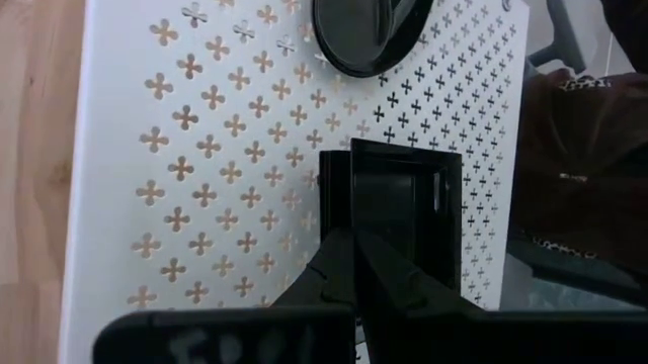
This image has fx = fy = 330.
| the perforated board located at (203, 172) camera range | 4 in |
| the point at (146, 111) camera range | 4 in |
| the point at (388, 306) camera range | 3 in |
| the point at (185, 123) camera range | 4 in |
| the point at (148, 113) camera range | 4 in |
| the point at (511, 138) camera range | 8 in |
